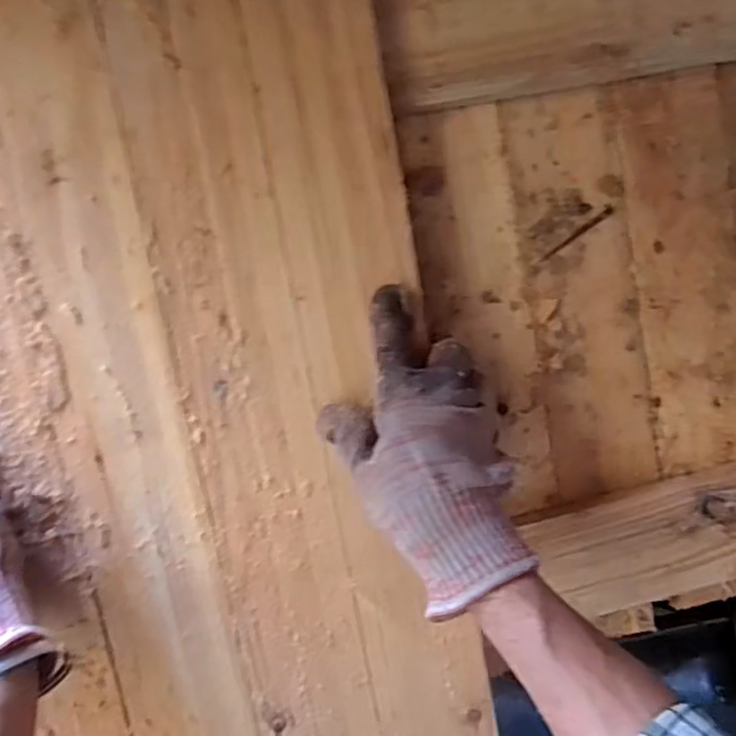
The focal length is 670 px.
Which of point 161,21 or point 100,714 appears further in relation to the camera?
point 100,714

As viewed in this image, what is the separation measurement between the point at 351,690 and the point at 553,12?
0.43 metres

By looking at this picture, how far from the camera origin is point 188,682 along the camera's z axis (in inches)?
16.03

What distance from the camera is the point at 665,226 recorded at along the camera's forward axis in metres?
0.43

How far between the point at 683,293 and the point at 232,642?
36.2 centimetres

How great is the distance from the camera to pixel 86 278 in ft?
1.25

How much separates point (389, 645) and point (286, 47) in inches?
13.88

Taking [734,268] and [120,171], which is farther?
[734,268]

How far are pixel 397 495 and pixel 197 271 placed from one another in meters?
0.17

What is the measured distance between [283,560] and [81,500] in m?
0.12

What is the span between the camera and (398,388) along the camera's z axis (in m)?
0.35

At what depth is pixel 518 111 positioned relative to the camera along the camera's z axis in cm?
41.9

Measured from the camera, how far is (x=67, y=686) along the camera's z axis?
0.41 meters

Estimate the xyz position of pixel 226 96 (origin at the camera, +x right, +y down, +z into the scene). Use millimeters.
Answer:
(-76, -149, 376)

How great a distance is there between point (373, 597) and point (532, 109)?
0.32m

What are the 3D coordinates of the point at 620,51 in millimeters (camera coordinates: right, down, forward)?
(152, -190, 392)

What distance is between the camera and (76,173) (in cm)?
37.7

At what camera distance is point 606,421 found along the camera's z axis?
0.44m

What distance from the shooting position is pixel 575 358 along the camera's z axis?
43.0 cm

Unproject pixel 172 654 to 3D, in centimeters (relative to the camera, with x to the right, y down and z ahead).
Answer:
(-11.5, 17.0, 40.5)

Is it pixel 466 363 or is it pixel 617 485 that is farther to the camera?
pixel 617 485
